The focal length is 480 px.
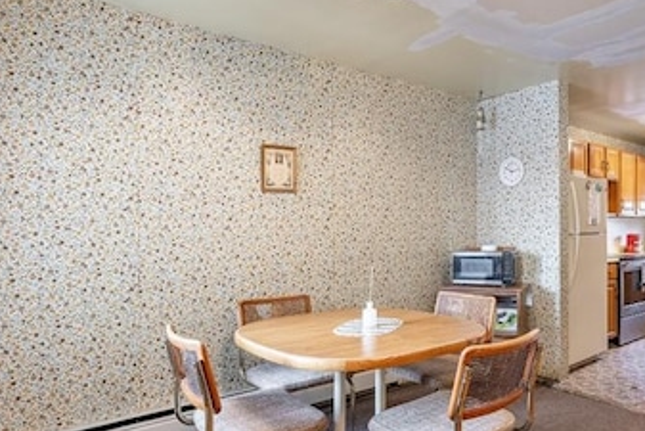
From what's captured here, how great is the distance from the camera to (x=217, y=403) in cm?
178

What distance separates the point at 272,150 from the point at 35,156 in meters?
1.26

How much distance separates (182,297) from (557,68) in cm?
305

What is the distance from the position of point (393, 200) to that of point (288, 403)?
6.77ft

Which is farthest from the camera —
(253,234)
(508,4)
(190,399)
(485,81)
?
(485,81)

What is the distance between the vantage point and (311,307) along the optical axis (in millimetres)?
3152

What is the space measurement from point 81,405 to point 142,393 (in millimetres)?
284

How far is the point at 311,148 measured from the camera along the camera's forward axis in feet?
11.3

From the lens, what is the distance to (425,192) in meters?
3.97

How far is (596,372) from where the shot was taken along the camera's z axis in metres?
3.70

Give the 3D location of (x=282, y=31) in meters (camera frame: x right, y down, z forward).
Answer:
(-0.21, -1.12, 3.05)

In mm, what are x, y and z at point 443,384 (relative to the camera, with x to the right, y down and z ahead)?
(648, 889, 2404)

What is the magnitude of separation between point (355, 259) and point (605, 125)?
12.3 feet

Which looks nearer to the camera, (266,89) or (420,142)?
(266,89)

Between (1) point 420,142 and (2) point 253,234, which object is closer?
(2) point 253,234

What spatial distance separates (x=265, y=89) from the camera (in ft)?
10.7

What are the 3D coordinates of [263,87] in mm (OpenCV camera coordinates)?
(-348, -831, 3257)

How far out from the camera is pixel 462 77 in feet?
12.3

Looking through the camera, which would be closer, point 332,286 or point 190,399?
point 190,399

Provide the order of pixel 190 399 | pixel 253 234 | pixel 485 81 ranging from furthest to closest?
pixel 485 81 > pixel 253 234 > pixel 190 399

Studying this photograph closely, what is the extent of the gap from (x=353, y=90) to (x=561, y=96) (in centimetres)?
171

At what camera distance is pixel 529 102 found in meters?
3.88

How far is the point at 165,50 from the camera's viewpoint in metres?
2.96
